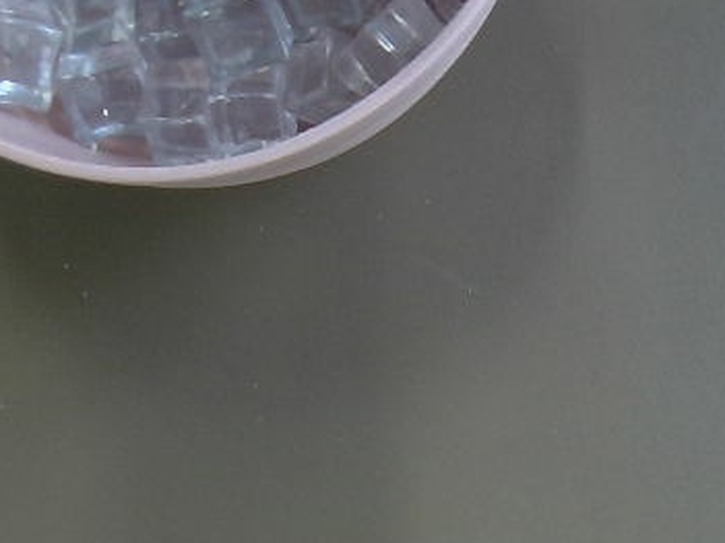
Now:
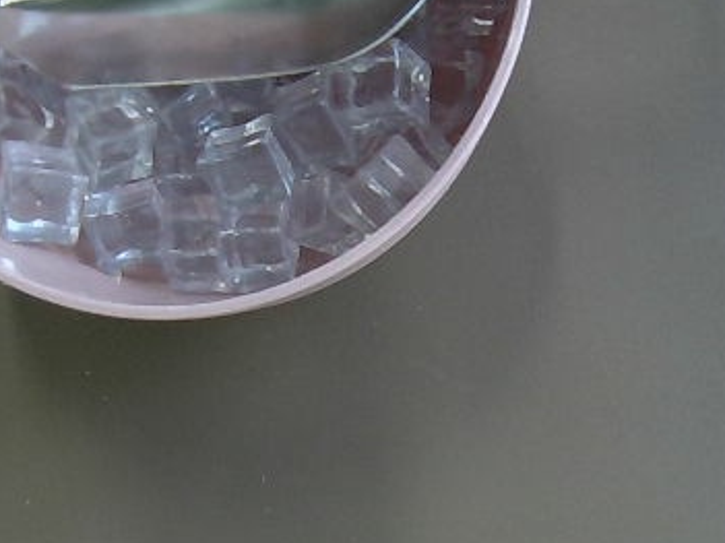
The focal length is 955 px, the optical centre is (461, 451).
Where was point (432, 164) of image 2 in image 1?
[444, 18]
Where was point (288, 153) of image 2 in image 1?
[285, 11]
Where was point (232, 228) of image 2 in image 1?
[222, 93]
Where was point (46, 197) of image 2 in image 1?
[15, 55]
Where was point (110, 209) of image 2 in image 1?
[87, 70]
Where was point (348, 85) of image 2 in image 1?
out of view
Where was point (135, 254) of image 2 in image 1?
[116, 128]
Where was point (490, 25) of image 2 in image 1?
out of view
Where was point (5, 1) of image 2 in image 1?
out of view
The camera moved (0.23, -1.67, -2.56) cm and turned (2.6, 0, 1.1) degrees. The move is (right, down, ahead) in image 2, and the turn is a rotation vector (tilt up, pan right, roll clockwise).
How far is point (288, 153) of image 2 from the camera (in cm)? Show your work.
Match in image 1: (285, 11)
Lens distortion: small
Corrected for the turn = (285, 11) rotated by (-2.6, 0, -1.1) degrees = (281, 66)
Shift in y = 66 − 153 = -87 px
Pixels from centre = 66 − 451 = -385 px
Depth = (focal length × move down − pixels from centre × move ahead) ÷ shift = (955 × (-1.67) − (-385) × (-2.56)) ÷ (-87) = (-1594.85 − 985.6) ÷ (-87) = -2580.45 ÷ (-87) = 29.7 cm
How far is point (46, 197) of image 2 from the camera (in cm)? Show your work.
Match in image 1: (15, 55)
Lens distortion: small
Corrected for the turn = (15, 55) rotated by (-2.6, 0, -1.1) degrees = (16, 113)
Shift in y = 113 − 197 = -84 px
Pixels from centre = 113 − 451 = -338 px
Depth = (focal length × move down − pixels from centre × move ahead) ÷ shift = (955 × (-1.67) − (-338) × (-2.56)) ÷ (-84) = (-1594.85 − 865.28) ÷ (-84) = -2460.13 ÷ (-84) = 29.3 cm
